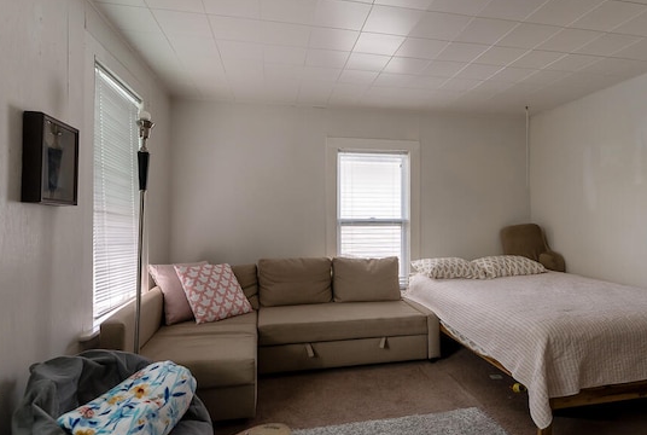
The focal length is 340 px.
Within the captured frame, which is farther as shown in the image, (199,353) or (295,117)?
(295,117)

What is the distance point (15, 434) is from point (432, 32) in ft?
9.45

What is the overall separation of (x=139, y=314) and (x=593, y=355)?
99.3 inches

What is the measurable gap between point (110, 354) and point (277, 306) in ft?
5.72

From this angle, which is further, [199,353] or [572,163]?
[572,163]

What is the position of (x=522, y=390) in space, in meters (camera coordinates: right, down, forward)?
(1.38, 1.20, 2.30)

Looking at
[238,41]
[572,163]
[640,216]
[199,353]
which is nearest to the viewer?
[199,353]

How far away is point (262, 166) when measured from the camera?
371cm

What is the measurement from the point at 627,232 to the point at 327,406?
309 centimetres

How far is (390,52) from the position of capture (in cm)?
264

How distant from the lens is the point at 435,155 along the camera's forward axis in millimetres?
4026

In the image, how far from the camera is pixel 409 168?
12.9 feet

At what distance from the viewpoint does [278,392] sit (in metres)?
2.42

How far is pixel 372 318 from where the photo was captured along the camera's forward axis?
2.84 meters

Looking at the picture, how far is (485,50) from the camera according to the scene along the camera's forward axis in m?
2.60

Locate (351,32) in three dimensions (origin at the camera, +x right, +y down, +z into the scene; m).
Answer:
(0.19, -1.23, 2.35)

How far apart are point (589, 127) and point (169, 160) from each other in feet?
13.9

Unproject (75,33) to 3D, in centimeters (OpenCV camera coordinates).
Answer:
(-131, -97, 191)

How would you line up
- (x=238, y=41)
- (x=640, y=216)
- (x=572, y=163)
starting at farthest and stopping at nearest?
(x=572, y=163), (x=640, y=216), (x=238, y=41)

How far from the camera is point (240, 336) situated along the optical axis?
237cm

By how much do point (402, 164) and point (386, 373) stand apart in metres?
2.33

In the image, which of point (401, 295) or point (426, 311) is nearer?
point (426, 311)

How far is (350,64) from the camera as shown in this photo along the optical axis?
9.32ft
